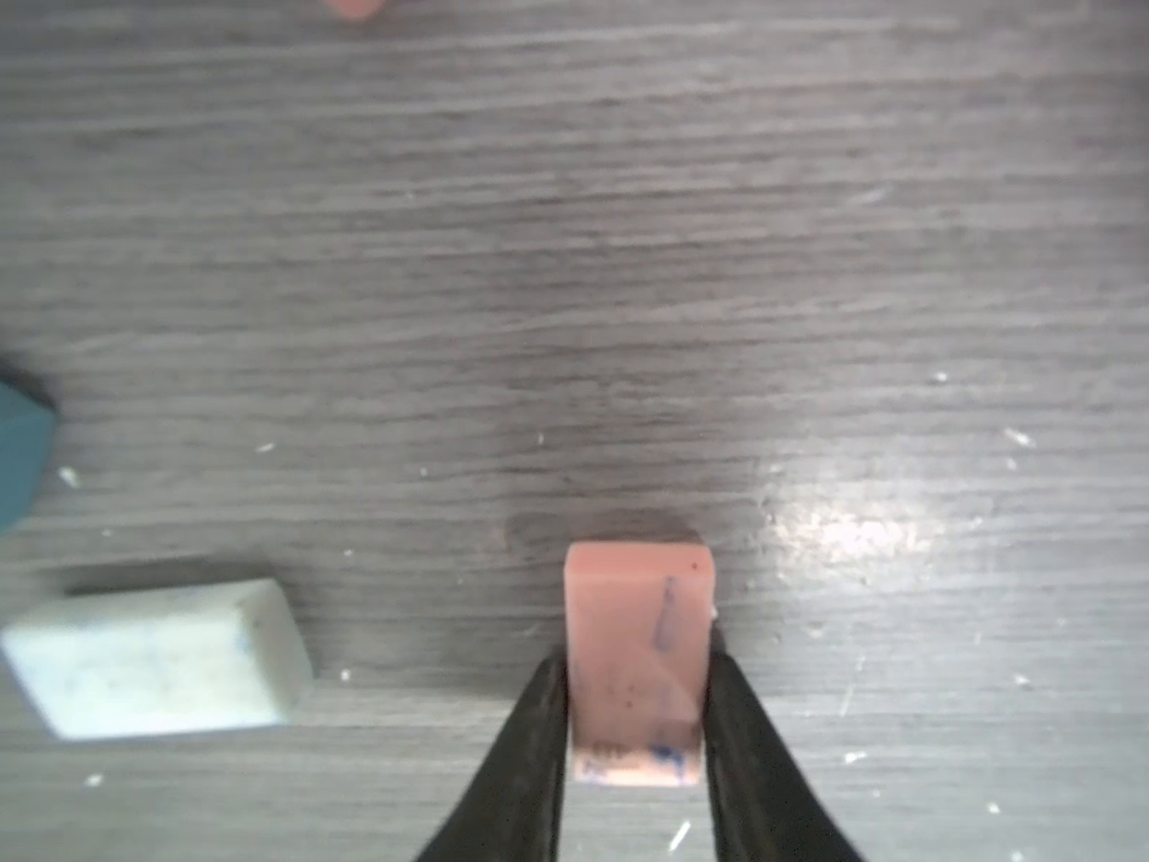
A person stands across from the camera looking straight at it. To that person, is the pink eraser @ (637, 590) on the right or left side of the white eraser @ (182, 659)?
=> left
Measuring horizontal pixel position from the image's left edge, is the pink eraser @ (637, 590) nearer to that edge than the white eraser @ (182, 659)?
=> no
